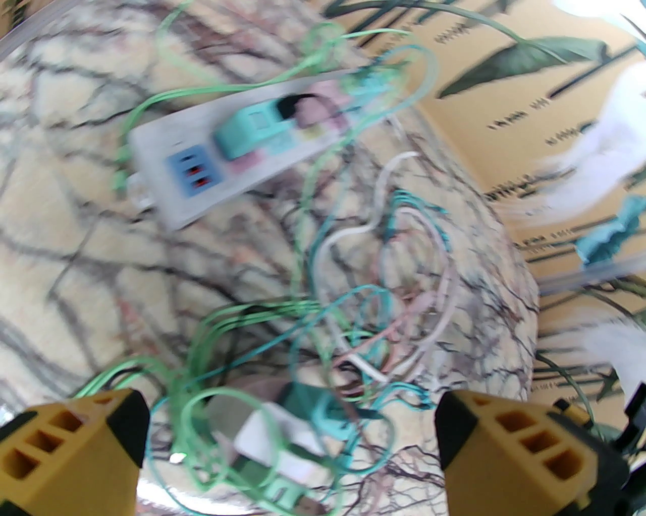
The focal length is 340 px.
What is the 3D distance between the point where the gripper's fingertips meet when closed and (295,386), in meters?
0.12

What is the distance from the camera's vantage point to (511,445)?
0.05m

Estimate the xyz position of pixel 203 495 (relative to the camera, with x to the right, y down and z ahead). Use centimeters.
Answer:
(-7.0, 19.2, 19.8)

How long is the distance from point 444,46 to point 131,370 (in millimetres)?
570

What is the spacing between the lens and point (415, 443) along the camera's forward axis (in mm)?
340

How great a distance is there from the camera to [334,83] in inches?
10.37

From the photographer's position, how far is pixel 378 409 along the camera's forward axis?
0.32 m

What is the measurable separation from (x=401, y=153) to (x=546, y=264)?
0.65m

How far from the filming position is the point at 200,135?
0.23m

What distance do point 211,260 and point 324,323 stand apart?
11.8cm

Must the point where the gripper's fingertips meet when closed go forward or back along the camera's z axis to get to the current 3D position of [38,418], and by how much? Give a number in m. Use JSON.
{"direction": "back", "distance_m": 0.034}

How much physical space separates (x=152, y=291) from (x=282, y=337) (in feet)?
0.36

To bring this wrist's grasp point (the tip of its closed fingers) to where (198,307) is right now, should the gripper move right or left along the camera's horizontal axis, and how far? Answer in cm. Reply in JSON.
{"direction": "left", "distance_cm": 6.5}

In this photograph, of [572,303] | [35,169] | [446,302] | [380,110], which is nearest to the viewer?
[35,169]

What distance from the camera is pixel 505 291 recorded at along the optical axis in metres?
0.58

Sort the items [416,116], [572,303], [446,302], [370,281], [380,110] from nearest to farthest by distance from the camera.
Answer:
[370,281] → [380,110] → [446,302] → [416,116] → [572,303]

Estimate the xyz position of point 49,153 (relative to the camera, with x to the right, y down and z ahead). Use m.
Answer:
(-0.180, -0.070, 0.188)

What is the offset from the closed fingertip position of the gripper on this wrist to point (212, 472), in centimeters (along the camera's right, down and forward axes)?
(-4.1, 8.1, 6.1)

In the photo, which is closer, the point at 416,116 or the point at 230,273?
the point at 230,273

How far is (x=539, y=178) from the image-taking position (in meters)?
0.53

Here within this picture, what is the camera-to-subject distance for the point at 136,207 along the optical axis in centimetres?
22.5

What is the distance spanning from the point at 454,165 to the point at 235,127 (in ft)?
1.54

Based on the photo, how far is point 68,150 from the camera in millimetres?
198

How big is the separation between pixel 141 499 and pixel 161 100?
1.053ft

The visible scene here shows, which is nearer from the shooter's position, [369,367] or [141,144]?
[141,144]

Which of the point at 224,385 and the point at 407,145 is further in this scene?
the point at 407,145

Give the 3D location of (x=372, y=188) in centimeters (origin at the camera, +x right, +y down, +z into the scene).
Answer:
(9.0, -6.9, 37.9)
